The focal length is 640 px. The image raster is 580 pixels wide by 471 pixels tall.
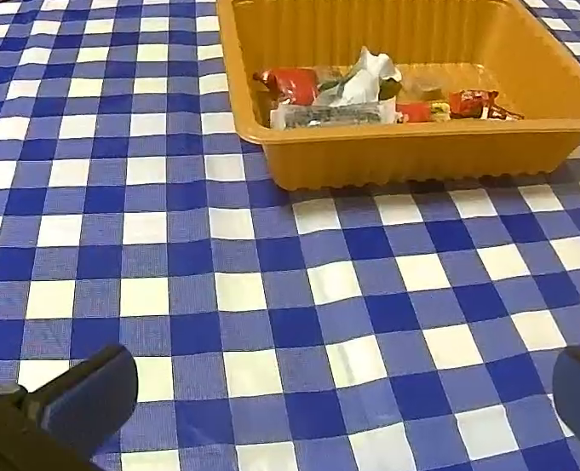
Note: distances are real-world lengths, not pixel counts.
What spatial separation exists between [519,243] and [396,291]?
0.098m

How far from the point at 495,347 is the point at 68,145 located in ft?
1.059

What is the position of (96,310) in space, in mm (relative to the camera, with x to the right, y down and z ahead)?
(-109, 43, 344)

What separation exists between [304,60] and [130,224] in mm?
230

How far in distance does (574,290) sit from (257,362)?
0.662ft

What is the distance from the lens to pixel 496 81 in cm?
53.9

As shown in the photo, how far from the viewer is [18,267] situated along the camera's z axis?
35.9cm

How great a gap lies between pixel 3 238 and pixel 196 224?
0.412 feet

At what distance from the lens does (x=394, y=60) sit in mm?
547

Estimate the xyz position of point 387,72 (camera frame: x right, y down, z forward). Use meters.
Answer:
(0.081, -0.136, 0.513)

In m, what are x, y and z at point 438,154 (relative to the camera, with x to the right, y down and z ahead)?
(0.097, -0.053, 0.409)

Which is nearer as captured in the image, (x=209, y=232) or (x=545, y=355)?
(x=545, y=355)

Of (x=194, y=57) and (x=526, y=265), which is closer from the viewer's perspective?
(x=526, y=265)

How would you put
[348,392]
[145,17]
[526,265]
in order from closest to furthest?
[348,392] → [526,265] → [145,17]

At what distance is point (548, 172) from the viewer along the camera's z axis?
45.4cm

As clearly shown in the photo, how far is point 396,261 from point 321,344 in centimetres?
7.8

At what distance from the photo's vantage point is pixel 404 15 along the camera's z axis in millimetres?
526

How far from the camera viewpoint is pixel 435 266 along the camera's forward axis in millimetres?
382

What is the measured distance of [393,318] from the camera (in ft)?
1.152

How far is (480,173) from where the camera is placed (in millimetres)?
438

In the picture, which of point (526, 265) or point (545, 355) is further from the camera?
point (526, 265)

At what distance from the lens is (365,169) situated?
1.360 ft

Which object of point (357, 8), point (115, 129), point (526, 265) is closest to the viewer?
point (526, 265)
